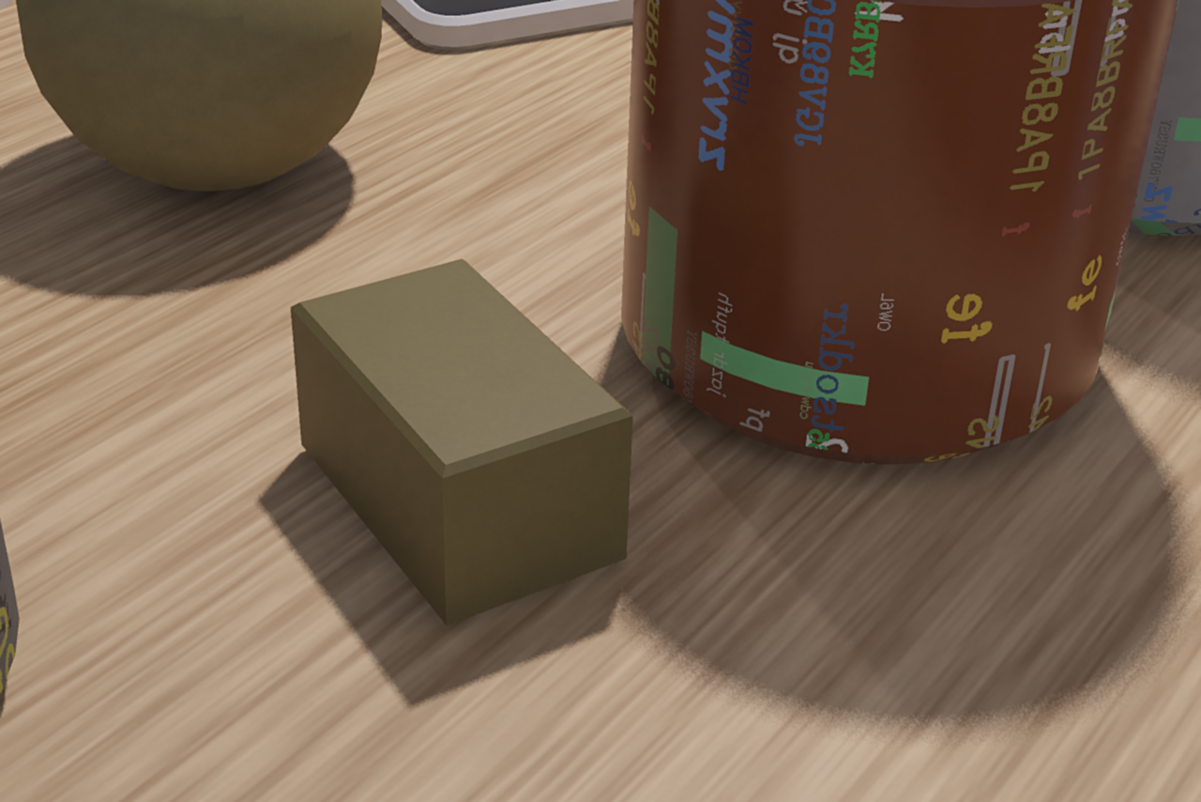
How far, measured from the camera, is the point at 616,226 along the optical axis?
0.340 m

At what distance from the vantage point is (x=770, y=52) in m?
0.242

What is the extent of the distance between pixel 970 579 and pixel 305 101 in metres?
0.146

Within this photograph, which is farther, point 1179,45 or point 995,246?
point 1179,45

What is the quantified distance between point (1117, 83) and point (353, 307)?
0.112 meters

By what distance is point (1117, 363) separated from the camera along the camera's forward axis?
305mm

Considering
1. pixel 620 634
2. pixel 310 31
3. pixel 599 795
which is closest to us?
pixel 599 795

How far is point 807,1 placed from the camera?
23.5 centimetres

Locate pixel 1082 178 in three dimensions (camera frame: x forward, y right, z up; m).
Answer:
(0.253, 0.068, 0.031)

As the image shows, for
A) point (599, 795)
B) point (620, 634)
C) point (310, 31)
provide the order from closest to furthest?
point (599, 795) → point (620, 634) → point (310, 31)

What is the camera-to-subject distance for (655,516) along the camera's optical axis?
10.48 inches

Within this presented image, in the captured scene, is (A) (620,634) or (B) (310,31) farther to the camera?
(B) (310,31)

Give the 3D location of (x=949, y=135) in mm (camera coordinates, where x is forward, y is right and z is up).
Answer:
(241, 47, 36)

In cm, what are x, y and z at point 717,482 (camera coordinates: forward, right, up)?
(27.4, 1.8, -1.2)

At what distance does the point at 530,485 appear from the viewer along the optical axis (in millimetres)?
238

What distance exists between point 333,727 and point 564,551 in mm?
41

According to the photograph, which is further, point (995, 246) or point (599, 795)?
point (995, 246)

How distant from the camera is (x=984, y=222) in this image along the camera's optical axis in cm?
24.9

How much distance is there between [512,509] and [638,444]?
0.153 ft

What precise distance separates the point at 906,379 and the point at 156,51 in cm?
14.0

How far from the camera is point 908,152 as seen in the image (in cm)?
24.2

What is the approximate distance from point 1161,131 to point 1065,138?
0.089 metres

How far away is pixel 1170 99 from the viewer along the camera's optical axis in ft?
1.056
